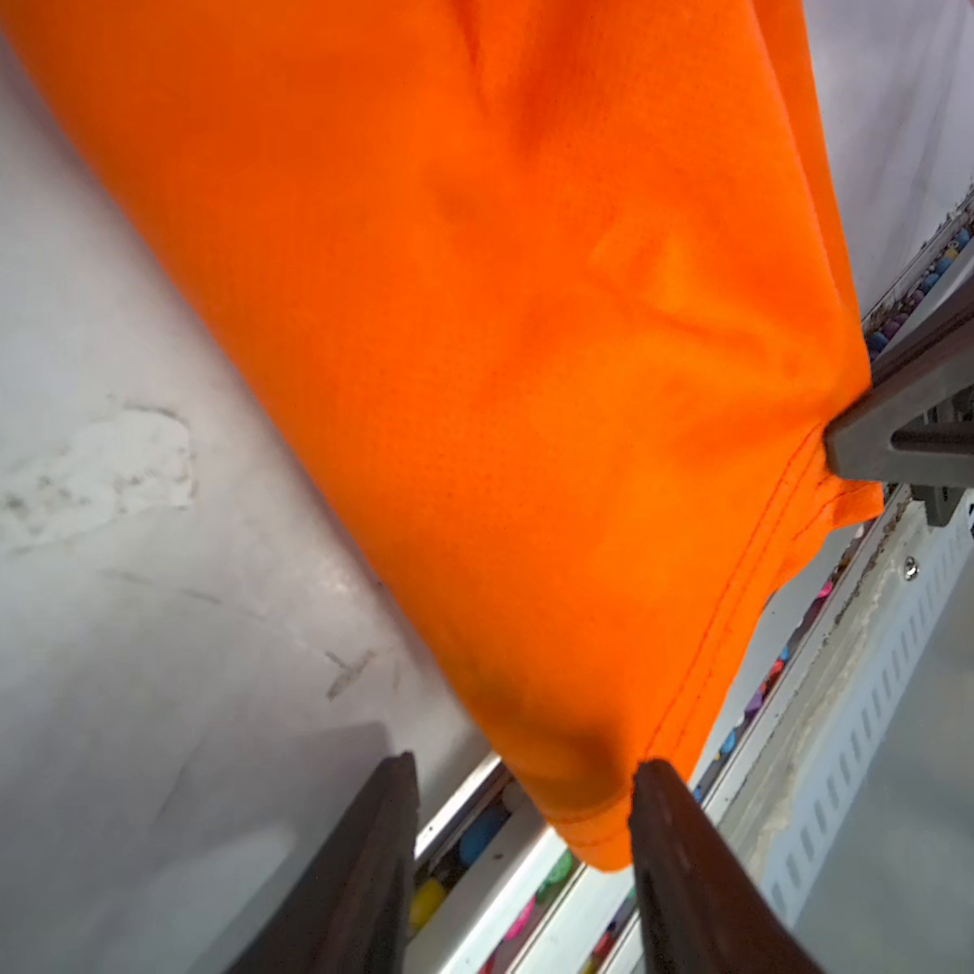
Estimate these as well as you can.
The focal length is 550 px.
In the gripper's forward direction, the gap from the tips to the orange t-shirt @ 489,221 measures 0.027 meters.
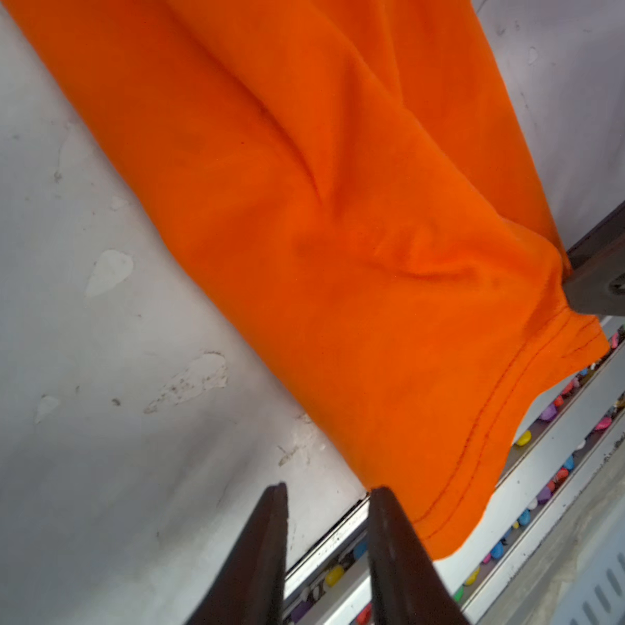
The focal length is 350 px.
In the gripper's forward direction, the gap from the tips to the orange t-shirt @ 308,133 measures 0.072 meters.
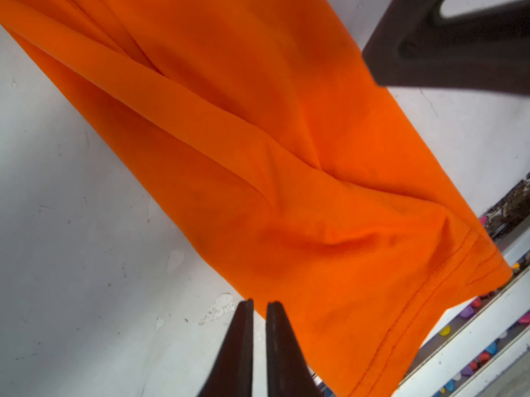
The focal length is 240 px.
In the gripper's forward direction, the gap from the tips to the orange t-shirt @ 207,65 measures 0.110 meters.
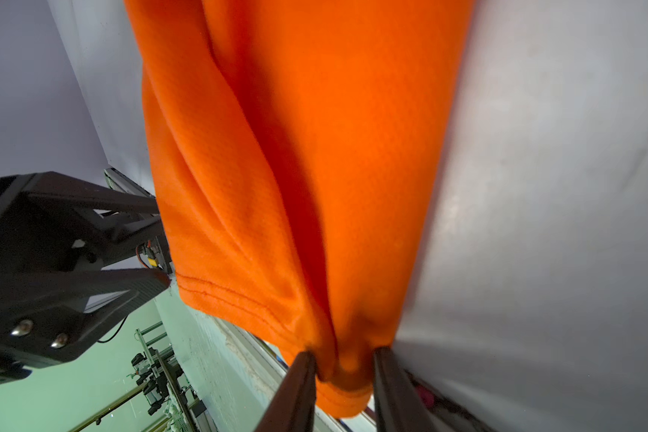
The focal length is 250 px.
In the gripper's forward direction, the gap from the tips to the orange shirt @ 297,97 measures 0.009 meters.
